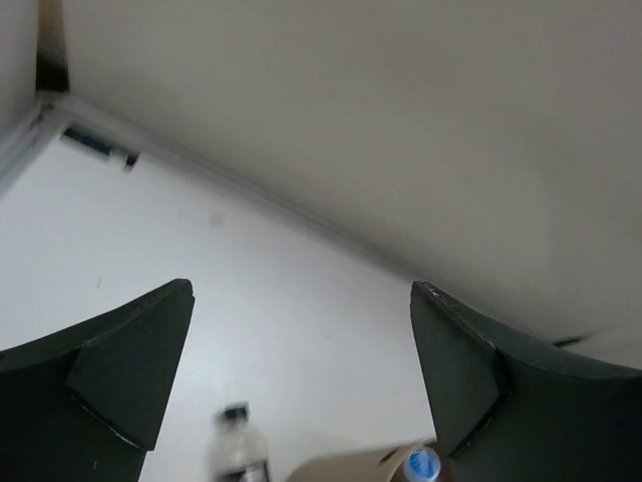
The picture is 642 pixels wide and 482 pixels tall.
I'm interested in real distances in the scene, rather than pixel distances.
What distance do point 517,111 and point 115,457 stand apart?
1.825 feet

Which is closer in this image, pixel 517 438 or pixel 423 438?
pixel 517 438

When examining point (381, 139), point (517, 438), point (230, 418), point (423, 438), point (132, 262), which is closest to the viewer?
point (517, 438)

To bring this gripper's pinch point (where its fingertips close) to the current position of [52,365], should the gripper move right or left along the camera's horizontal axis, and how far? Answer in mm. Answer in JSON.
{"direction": "left", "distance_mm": 43}

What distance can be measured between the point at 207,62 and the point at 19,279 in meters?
0.37

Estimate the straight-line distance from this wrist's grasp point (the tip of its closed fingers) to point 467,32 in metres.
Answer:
0.42

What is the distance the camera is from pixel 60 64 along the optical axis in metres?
0.60

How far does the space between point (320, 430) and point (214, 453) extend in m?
0.15

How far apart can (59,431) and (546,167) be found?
63.4 centimetres

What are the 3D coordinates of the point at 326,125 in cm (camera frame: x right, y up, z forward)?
(1.9, 17.8, 58.6)

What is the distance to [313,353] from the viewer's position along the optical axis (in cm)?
61.3

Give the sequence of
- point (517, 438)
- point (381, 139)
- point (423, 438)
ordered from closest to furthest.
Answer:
point (517, 438)
point (381, 139)
point (423, 438)

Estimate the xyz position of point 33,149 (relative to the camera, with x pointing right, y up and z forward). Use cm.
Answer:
(-39.5, 13.5, 54.9)

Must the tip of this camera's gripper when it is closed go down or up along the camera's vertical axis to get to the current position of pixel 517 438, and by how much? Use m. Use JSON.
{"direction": "down", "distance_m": 0.019}

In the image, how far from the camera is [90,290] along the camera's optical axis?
1.658ft

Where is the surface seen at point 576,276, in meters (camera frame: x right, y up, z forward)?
(0.501, -0.061, 0.743)

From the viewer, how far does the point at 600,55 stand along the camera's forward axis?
42.5 cm

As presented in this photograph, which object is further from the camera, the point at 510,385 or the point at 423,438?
the point at 423,438

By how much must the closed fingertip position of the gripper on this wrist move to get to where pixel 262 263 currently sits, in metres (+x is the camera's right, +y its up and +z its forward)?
(-0.077, -0.014, 0.489)

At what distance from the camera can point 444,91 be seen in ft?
1.64

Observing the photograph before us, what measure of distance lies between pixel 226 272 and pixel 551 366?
1.845 feet

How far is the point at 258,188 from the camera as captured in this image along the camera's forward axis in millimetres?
699

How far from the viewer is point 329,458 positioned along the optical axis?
49.5 cm

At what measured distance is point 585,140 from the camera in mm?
510

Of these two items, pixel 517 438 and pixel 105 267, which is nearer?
pixel 517 438

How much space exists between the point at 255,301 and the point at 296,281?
83mm

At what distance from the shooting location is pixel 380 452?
40.8 cm
